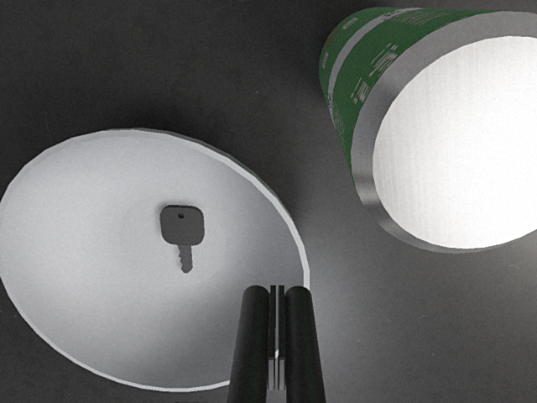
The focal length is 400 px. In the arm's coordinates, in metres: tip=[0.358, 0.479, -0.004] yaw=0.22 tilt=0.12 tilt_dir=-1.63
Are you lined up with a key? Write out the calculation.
Key: pixel (183, 230)
Where the gripper would land: (281, 215)
Gap right in the picture ≈ -0.060 m
Gap up in the picture ≈ -0.025 m
Picture right, in the arm's axes = (cos(yaw), sin(yaw)) = (cos(0.22), sin(0.22)) = (0.976, 0.218)
Picture up, in the arm's axes = (-sin(yaw), cos(yaw)) = (-0.218, 0.976)
Move = gap right × picture right + gap up × picture up = -0.060 × (0.976, 0.218) + (-0.025) × (-0.218, 0.976) = (-0.053, -0.037) m
New position = tip + move = (0.358, 0.479) + (-0.053, -0.037) = (0.305, 0.442) m
Distance to move = √((-0.053)² + (-0.037)²) = 0.065 m
Lined up (within 0.02 m)? 0.065 ≥ 0.02, so no
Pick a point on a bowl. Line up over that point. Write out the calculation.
Bowl: pixel (122, 263)
Where the gripper would land: (281, 215)
Gap right in the picture ≈ -0.104 m
Gap up in the picture ≈ -0.053 m
Picture right, in the arm's axes = (cos(yaw), sin(yaw)) = (cos(0.22), sin(0.22)) = (0.976, 0.218)
Picture up, in the arm's axes = (-sin(yaw), cos(yaw)) = (-0.218, 0.976)
Move = gap right × picture right + gap up × picture up = -0.104 × (0.976, 0.218) + (-0.053) × (-0.218, 0.976) = (-0.090, -0.074) m
New position = tip + move = (0.358, 0.479) + (-0.090, -0.074) = (0.268, 0.405) m
Distance to move = √((-0.090)² + (-0.074)²) = 0.117 m
Lined up before the move (within 0.02 m)? 0.117 ≥ 0.02, so no
